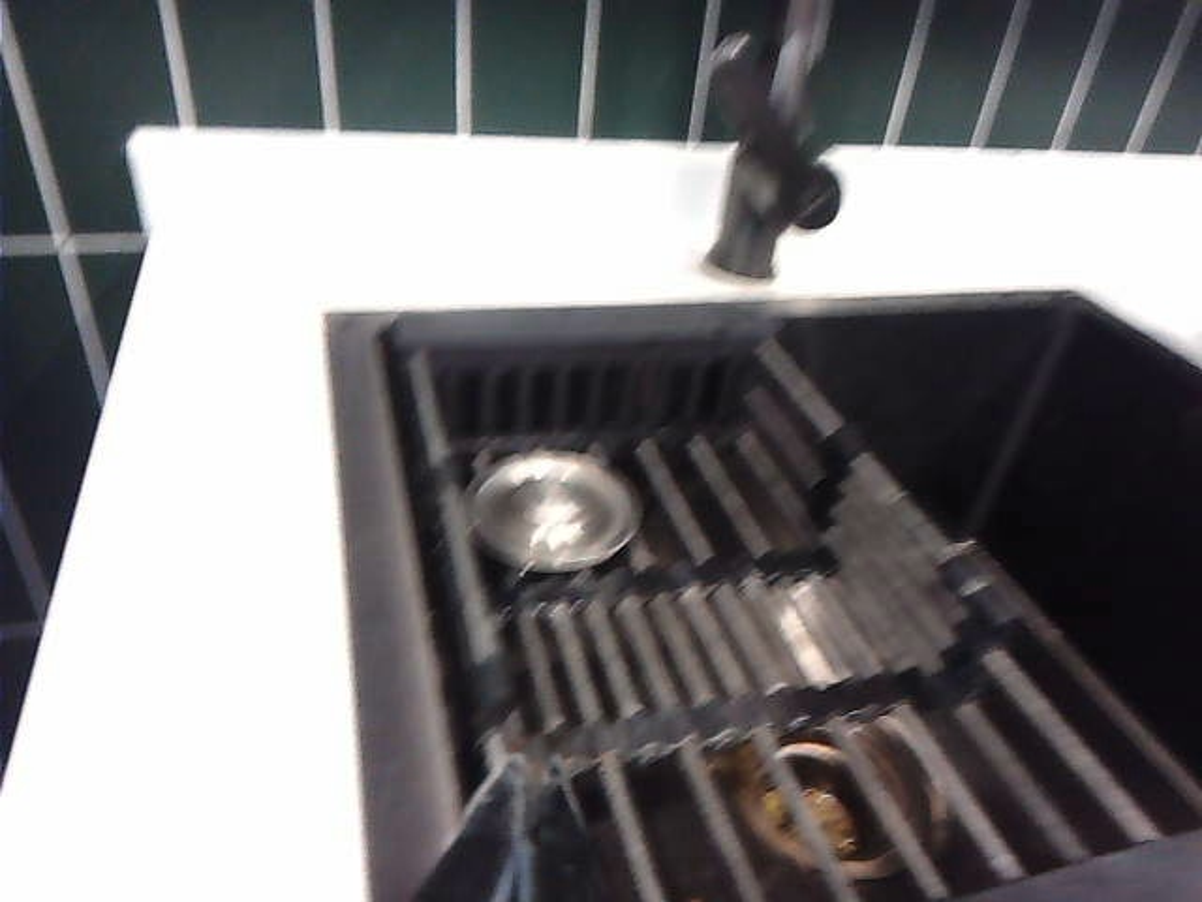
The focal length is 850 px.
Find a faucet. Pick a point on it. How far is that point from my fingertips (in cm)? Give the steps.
Where the fingertips would meet: at (533, 795), depth ≈ 9.5 cm
Faucet: at (778, 186), depth ≈ 45.3 cm
Ahead = object depth − fingertip depth = 45.3 − 9.5 = 35.8 cm
Right of the fingertips ≈ 9.5 cm
Down from the fingertips ≈ -17.9 cm
Total distance = √(ahead² + right² + down²) = √(35.8² + 9.5² + (-17.9)²) = 41.1 cm
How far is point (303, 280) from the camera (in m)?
0.470
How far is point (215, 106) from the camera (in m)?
0.478
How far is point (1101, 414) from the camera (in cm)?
55.2
